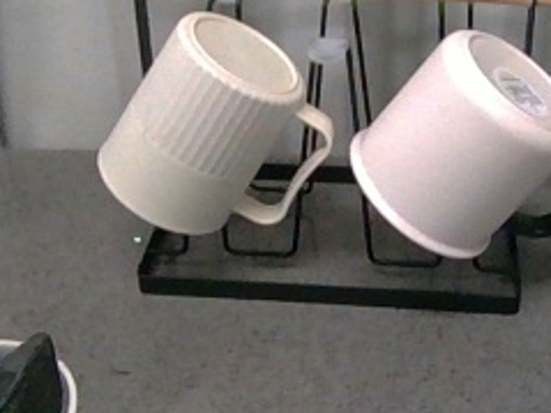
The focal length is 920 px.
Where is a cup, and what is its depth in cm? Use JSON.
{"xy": [217, 95], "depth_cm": 45.7}
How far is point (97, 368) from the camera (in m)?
0.50
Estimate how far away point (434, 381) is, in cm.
48.9
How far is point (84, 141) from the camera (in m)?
0.70
